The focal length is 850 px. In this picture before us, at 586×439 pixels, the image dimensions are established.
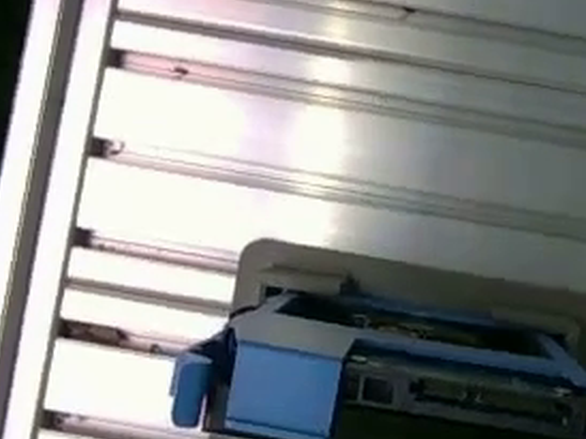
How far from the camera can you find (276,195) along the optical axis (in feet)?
1.236

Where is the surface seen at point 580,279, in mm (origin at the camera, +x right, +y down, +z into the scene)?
(124, 26, 356)

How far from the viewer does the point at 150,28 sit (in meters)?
0.385

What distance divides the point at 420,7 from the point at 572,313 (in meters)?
0.149

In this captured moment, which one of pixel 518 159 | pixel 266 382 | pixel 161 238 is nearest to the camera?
pixel 266 382

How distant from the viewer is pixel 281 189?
0.378 m

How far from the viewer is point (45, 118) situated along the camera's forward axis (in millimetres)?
392

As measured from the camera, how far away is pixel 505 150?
36.2 cm

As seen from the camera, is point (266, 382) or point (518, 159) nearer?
point (266, 382)

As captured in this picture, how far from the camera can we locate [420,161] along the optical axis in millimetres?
368

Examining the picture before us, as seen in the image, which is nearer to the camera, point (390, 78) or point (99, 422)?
point (390, 78)

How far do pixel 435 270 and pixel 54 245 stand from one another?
0.166 metres

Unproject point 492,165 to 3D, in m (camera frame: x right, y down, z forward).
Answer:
(0.087, -0.023, 0.363)

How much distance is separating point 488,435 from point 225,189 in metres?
0.198

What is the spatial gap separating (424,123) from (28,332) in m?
0.194

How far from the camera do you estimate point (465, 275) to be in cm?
36.0

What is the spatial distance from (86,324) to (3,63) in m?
0.964

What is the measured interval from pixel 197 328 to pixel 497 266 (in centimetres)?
13.3

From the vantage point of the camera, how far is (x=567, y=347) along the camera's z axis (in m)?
0.341

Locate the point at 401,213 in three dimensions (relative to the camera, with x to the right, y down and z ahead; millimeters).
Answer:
(47, -3, 369)

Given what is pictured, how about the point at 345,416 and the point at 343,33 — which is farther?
the point at 343,33

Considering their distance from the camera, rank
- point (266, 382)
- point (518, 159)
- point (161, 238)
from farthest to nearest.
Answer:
1. point (161, 238)
2. point (518, 159)
3. point (266, 382)

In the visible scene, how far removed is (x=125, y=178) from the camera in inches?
15.25
